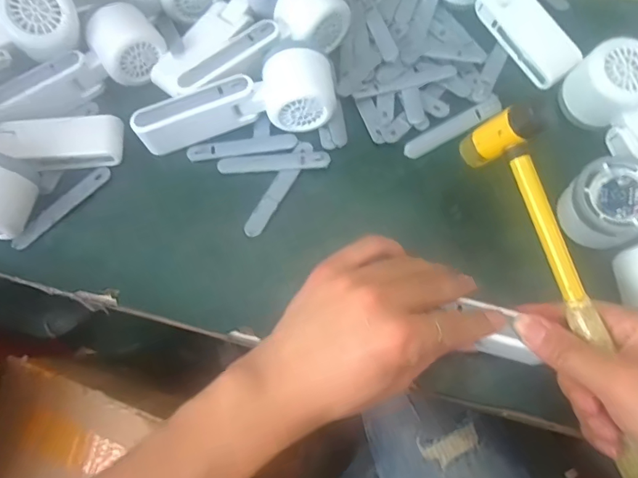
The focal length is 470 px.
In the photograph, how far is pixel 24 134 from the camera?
38.5 centimetres

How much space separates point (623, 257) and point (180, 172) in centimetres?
35.1

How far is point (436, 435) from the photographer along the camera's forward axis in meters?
0.407

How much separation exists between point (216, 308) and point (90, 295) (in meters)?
0.100

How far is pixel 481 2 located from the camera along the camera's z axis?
1.390 feet

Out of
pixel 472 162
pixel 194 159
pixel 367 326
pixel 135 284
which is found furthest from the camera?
pixel 194 159

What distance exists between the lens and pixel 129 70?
0.413 metres

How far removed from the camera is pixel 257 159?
400 mm

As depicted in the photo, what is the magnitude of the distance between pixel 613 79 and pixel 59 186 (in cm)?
45.5

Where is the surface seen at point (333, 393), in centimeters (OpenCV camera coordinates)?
(0.8, 8.7, 26.3)

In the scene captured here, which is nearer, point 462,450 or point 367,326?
point 367,326

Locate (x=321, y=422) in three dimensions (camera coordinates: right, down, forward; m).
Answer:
(0.001, 0.105, 0.268)

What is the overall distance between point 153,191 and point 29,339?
0.734 meters

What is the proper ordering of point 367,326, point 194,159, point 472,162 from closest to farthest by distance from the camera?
point 367,326, point 472,162, point 194,159

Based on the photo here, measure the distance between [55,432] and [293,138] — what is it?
0.444 m

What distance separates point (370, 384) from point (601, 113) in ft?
0.951

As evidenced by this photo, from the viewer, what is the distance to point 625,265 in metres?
0.335

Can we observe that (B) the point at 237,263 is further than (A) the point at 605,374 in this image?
Yes

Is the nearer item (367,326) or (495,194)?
(367,326)

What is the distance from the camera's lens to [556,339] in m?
0.290

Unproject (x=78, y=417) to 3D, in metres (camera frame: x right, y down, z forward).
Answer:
(-0.277, 0.206, 0.537)

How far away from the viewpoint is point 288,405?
26.5 cm

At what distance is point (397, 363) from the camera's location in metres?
0.255
